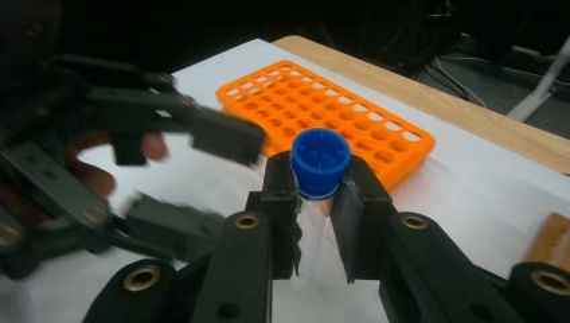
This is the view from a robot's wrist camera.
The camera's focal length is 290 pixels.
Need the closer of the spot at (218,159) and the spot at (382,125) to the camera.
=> the spot at (382,125)
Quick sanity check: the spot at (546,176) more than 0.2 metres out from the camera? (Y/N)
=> Y
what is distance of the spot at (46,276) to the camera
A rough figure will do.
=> 0.26 metres
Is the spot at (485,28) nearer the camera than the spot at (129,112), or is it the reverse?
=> the spot at (129,112)
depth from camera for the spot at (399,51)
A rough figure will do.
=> 1.50 metres
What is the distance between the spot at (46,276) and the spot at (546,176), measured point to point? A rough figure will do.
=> 0.50 metres
